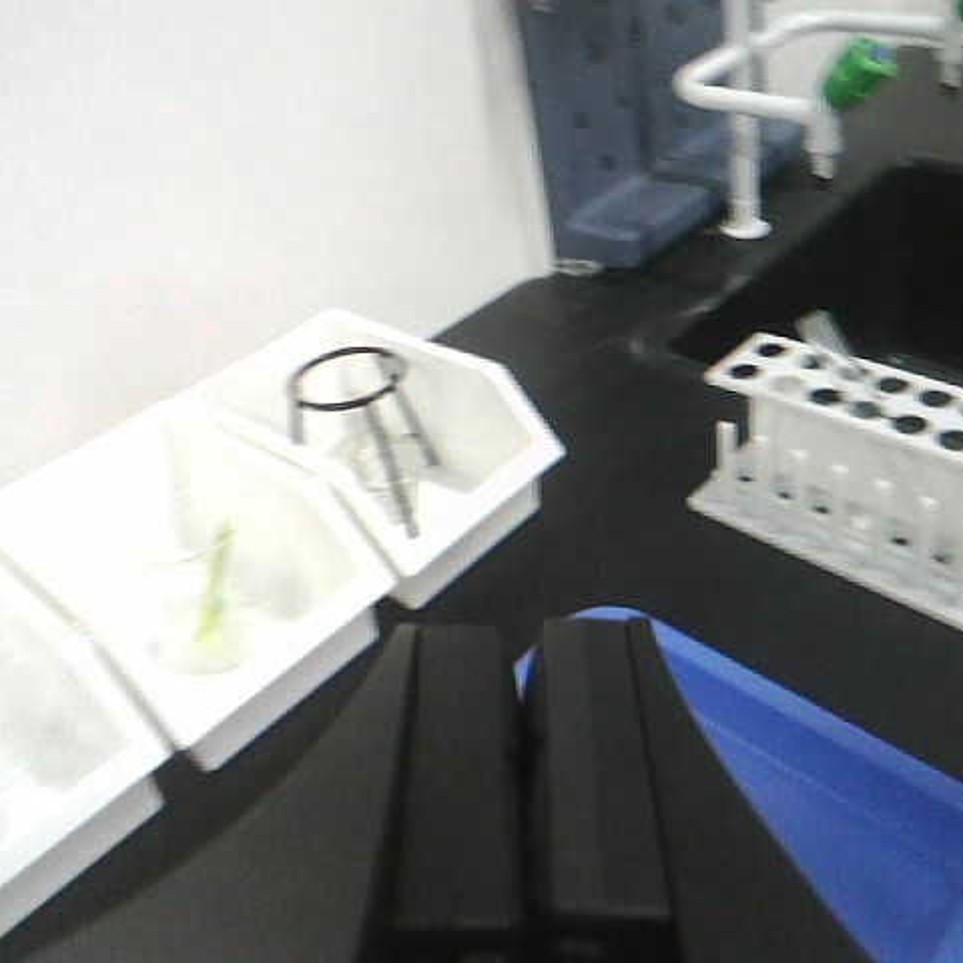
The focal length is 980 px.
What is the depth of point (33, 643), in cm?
55.1
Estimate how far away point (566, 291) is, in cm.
99.6
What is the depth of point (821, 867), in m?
0.478
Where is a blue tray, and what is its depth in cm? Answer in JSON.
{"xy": [915, 861], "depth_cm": 47.5}
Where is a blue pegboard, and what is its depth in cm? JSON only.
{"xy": [634, 159], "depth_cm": 107.4}
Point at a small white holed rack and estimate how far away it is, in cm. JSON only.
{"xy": [871, 470], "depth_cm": 61.8}
